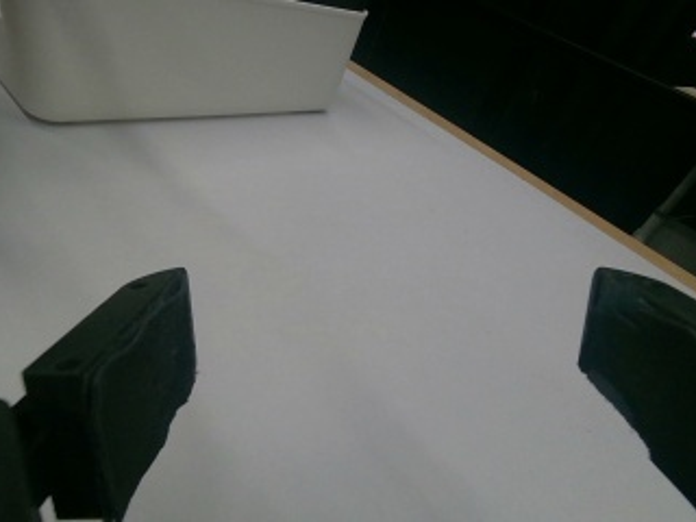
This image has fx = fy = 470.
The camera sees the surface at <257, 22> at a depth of 34cm.
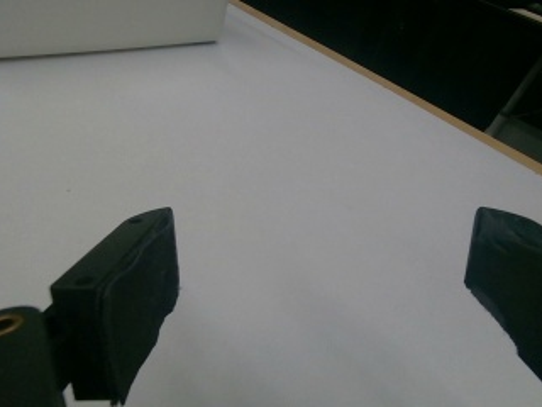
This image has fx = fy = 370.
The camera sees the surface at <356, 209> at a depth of 26cm.
